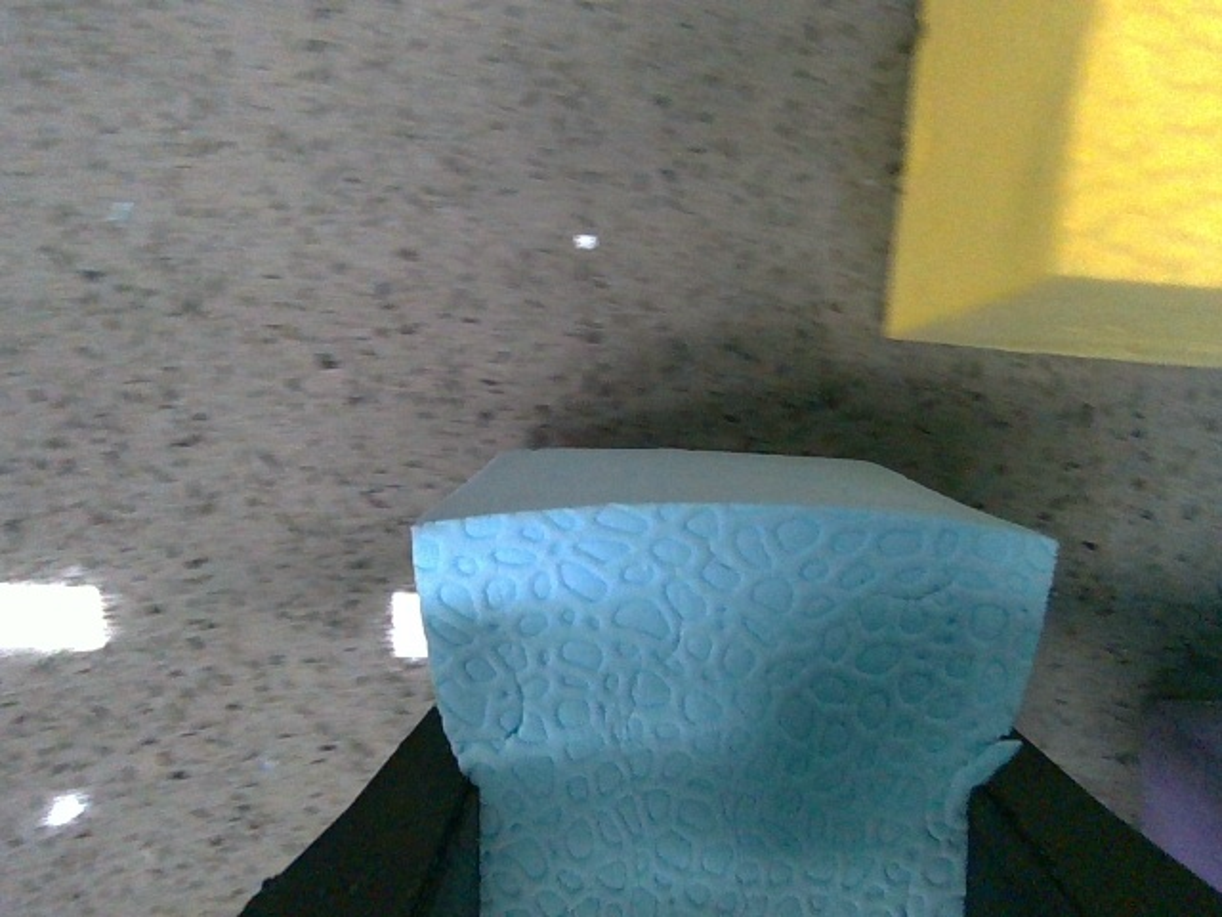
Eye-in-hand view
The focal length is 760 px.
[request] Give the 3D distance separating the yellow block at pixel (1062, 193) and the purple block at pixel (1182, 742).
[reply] 9.7 centimetres
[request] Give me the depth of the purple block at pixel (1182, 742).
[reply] Roughly 11.6 centimetres.
